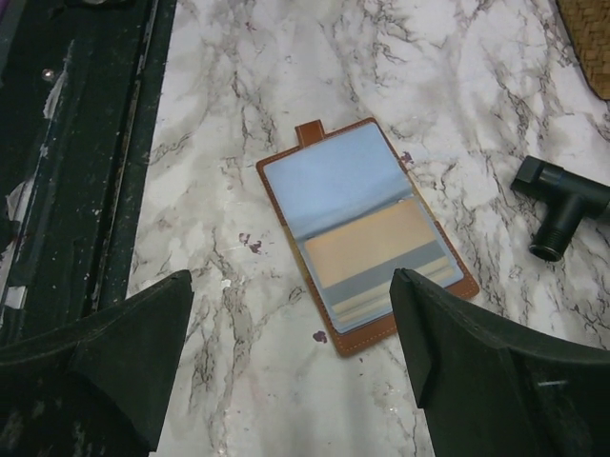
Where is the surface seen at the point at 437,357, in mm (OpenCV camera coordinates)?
(36, 35, 104)

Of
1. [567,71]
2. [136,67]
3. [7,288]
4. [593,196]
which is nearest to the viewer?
[593,196]

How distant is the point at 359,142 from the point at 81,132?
24.0 centimetres

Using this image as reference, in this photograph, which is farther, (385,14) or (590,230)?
(385,14)

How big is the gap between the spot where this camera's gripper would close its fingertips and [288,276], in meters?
0.118

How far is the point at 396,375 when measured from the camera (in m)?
0.239

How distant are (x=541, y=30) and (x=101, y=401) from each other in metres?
0.417

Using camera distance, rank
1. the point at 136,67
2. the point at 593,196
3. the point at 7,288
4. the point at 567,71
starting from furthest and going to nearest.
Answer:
the point at 136,67 > the point at 567,71 > the point at 7,288 > the point at 593,196

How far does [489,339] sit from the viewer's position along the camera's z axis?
0.079 meters

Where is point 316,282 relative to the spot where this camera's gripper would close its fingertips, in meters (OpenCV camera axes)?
(0.012, 0.015, 0.103)

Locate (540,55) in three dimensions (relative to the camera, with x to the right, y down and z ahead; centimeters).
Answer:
(20.2, -15.3, 32.1)

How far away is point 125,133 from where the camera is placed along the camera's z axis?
1.054 feet

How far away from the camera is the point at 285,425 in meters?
0.232

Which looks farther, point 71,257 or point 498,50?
point 498,50

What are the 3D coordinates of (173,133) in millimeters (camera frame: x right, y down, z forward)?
(-113, -82, 315)

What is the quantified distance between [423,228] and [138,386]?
0.208 meters

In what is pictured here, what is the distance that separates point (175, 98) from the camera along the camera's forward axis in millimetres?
328

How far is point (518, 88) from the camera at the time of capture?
1.019ft

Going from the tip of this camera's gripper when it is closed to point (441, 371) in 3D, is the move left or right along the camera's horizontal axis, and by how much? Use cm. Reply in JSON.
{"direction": "right", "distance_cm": 4.2}

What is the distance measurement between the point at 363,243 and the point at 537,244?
0.381 feet

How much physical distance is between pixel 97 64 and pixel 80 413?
0.366m

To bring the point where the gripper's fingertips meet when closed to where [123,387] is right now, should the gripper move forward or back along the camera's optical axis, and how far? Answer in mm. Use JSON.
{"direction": "back", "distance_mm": 55}

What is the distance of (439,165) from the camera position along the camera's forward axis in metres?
0.289

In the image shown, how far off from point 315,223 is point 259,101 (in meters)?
0.129

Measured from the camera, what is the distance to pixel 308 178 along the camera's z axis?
0.274 metres

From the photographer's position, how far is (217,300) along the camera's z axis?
0.262 m

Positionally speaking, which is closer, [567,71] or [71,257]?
[71,257]
